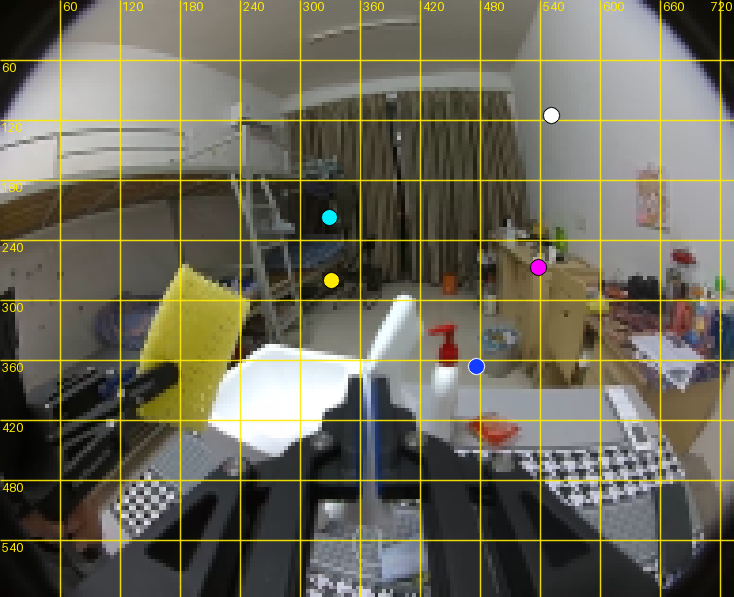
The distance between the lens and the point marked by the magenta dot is one hundred fifty centimetres.
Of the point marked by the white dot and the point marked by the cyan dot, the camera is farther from the point marked by the cyan dot.
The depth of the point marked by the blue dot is one hundred eighty-nine centimetres.
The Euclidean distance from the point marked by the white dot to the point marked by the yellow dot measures three hundred twenty-three centimetres.
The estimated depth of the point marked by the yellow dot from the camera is three hundred sixty centimetres.
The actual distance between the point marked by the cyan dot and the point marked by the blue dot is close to two hundred ninety-four centimetres.
